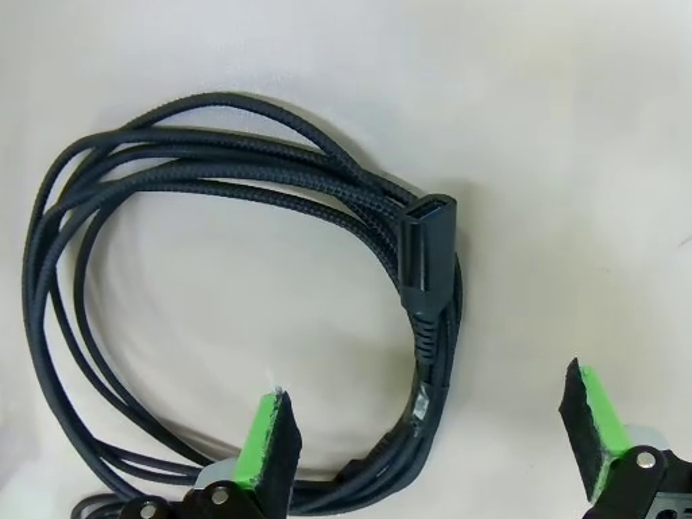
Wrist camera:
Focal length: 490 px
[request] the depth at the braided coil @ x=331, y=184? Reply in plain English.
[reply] I'd say 14.1 cm.
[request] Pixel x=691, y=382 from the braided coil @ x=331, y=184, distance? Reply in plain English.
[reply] I get 17.3 cm.
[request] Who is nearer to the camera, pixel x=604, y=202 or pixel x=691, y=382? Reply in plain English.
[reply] Pixel x=604, y=202 sits closer.
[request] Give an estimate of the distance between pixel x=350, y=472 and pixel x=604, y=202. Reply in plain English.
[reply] Close to 14.7 cm.
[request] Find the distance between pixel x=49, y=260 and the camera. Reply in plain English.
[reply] Somewhere near 15.0 cm.
